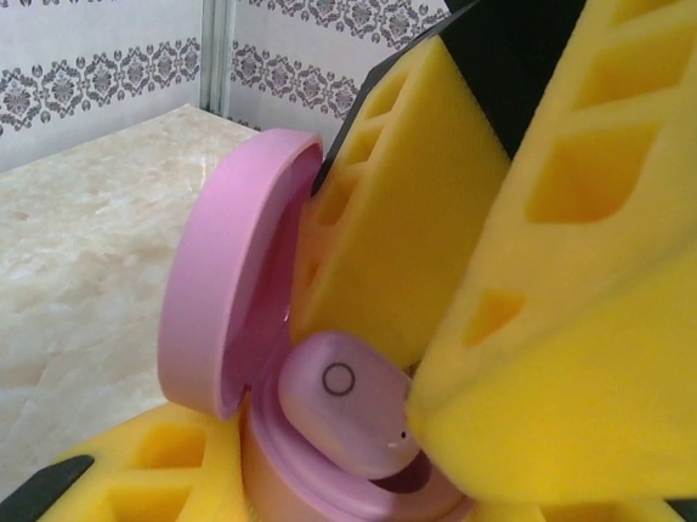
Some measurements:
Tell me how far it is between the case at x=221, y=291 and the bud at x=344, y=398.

2.1 cm or so.

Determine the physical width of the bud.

About 1.5 cm.

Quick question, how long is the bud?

close to 2.1 cm

